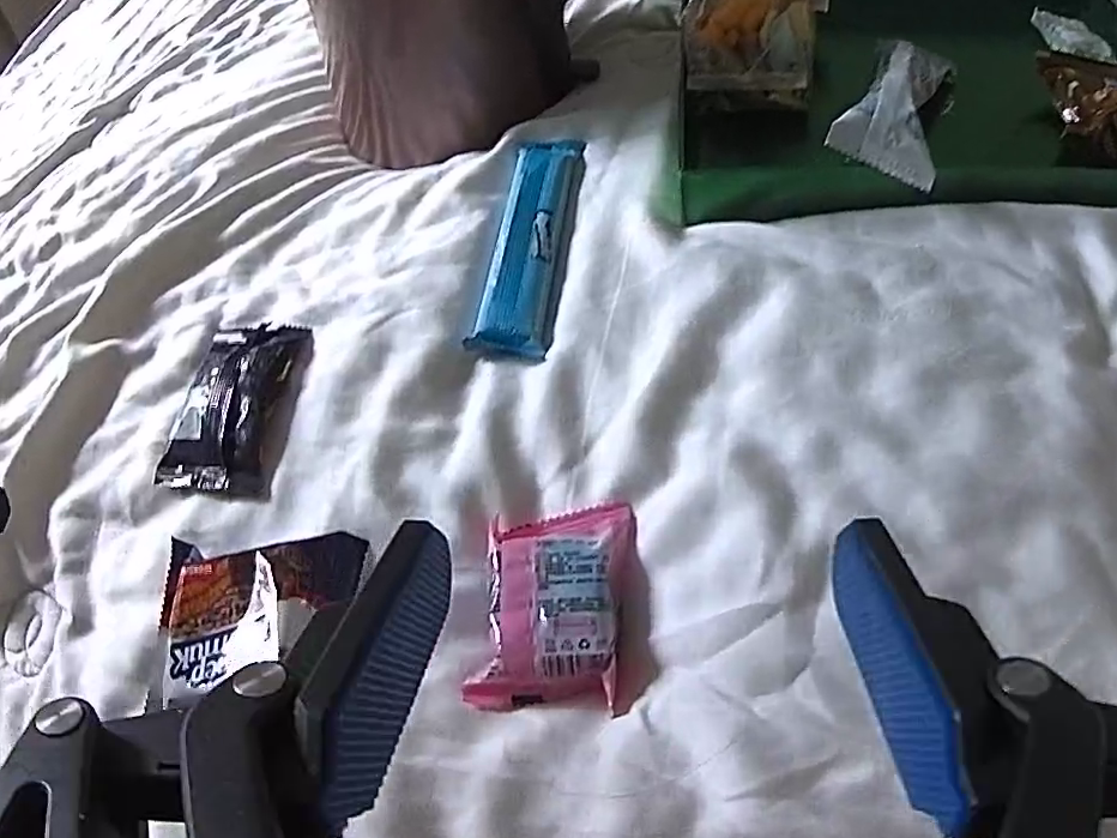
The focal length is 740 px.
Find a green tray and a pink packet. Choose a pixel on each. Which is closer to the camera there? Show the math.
Green tray: at (1000, 140), depth ~ 35.2 cm
Pink packet: at (560, 573), depth ~ 23.3 cm
Depths: 23.3 < 35.2
Closer to the camera: pink packet
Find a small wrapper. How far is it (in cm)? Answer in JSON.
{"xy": [747, 26], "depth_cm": 34.9}
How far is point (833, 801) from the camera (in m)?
0.181
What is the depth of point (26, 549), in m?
0.263
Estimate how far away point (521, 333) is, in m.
0.302
